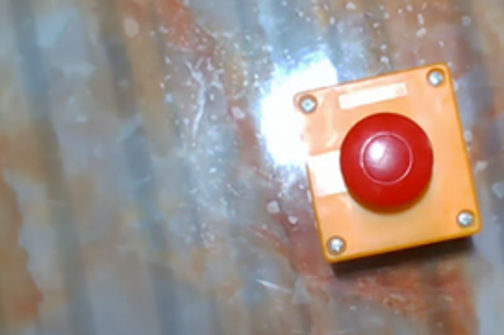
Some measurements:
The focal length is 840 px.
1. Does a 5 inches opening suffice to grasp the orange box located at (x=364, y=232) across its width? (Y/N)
Y
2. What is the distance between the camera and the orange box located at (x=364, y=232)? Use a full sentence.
The orange box located at (x=364, y=232) is at a depth of 14.6 inches.
